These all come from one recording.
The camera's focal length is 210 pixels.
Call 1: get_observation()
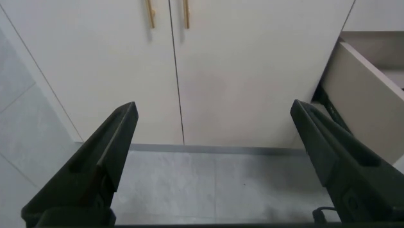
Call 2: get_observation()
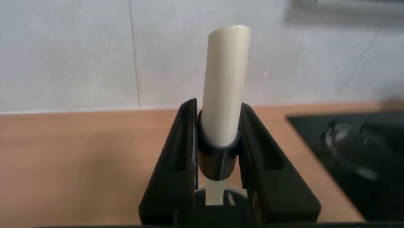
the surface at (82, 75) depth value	23 inches
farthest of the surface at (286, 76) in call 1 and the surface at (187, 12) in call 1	The surface at (286, 76) in call 1
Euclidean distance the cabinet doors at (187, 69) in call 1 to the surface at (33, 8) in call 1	15 inches
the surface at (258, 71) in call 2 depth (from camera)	29 inches
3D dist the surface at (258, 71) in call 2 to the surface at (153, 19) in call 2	16 inches
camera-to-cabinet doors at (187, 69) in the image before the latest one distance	23 inches
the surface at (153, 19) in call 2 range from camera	21 inches
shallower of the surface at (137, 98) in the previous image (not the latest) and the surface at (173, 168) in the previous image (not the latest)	The surface at (137, 98) in the previous image (not the latest)
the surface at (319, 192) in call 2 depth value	21 inches
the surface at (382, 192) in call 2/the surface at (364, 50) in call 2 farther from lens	The surface at (364, 50) in call 2
